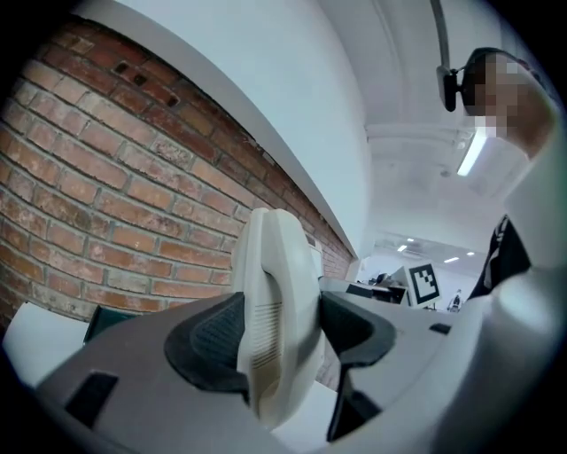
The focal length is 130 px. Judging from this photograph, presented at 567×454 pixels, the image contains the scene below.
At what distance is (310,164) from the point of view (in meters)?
0.480

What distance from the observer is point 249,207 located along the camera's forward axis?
479 mm

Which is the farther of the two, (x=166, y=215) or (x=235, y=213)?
(x=235, y=213)

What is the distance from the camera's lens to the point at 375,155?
1774 millimetres

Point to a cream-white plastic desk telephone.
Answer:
(271, 267)

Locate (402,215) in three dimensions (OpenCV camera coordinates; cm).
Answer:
(234.6, -23.9, 211.0)

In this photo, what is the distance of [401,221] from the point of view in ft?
7.125

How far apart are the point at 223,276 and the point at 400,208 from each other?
119.23 inches

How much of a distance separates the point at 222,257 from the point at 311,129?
0.578 m

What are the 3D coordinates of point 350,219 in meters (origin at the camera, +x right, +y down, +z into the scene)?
(0.608, -0.070, 1.134)

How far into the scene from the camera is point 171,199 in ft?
0.930

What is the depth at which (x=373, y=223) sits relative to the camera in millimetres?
2608

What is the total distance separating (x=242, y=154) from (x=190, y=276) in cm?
42.6

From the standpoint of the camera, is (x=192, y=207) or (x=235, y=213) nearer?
(x=192, y=207)

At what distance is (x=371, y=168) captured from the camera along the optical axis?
6.296ft

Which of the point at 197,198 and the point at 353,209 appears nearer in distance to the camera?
the point at 197,198

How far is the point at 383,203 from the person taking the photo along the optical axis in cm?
229.6

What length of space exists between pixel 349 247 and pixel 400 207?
1614mm
